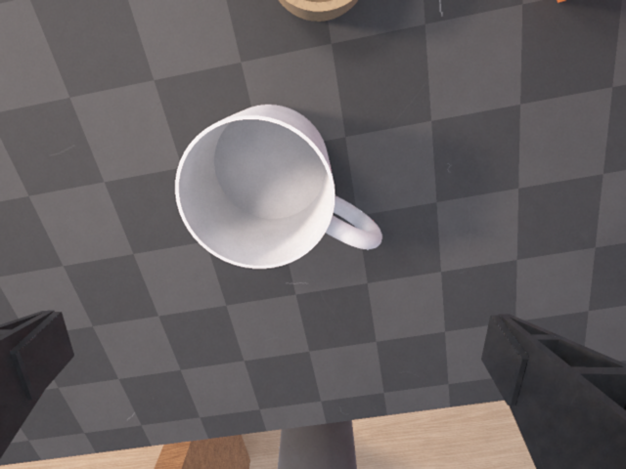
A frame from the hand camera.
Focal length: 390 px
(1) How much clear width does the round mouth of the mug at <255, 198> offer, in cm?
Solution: 7.3
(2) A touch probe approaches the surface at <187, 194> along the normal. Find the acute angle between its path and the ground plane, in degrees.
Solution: 0
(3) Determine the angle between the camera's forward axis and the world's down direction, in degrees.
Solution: 23
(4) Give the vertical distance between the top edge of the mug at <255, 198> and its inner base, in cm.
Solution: 6.6
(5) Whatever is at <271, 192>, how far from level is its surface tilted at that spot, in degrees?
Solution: 0
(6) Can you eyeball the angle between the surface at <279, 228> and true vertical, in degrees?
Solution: 1
